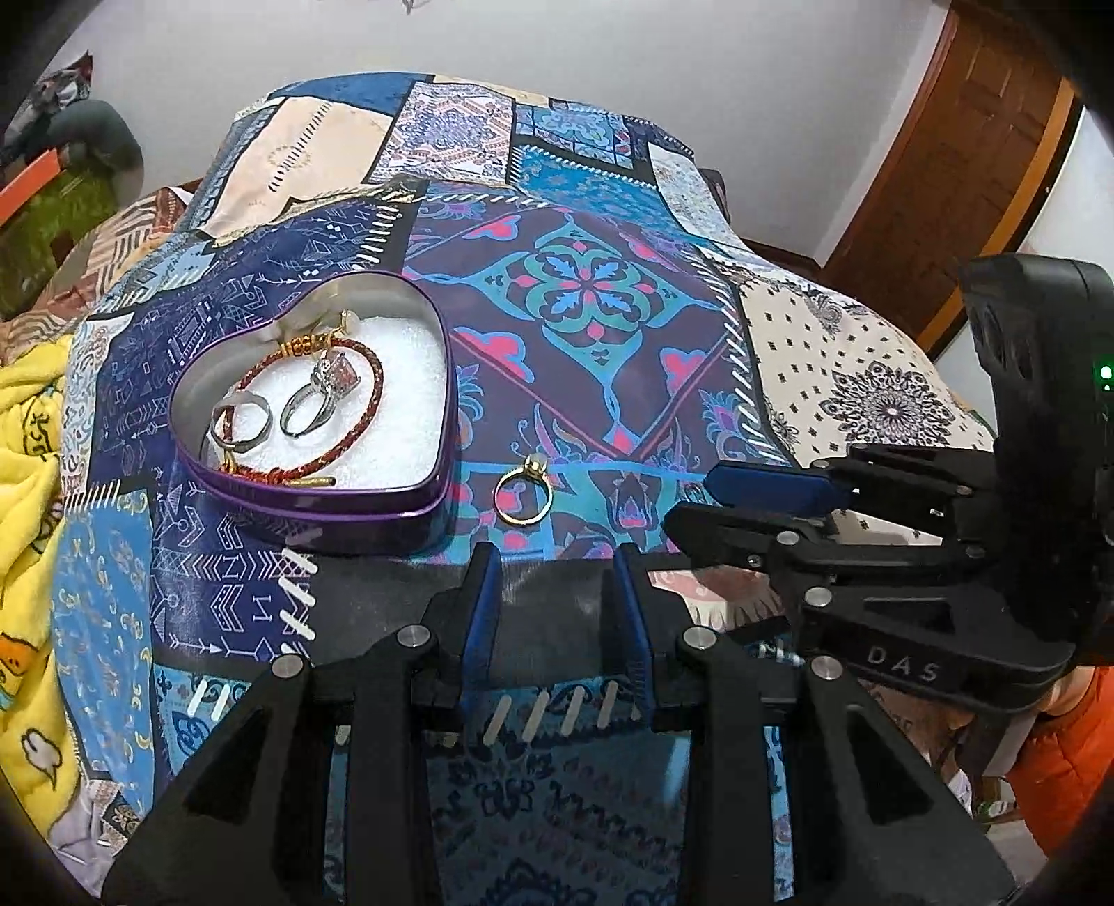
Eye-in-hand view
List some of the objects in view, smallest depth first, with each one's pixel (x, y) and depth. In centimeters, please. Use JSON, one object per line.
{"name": "heart-shaped metal tin", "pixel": [393, 521], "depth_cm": 10.3}
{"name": "white foam pad", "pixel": [399, 447], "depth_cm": 11.0}
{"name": "ring", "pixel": [234, 398], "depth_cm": 11.0}
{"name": "ring", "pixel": [333, 377], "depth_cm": 12.2}
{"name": "red braided bracelet", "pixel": [302, 346], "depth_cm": 12.7}
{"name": "ring", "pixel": [534, 467], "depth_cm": 14.8}

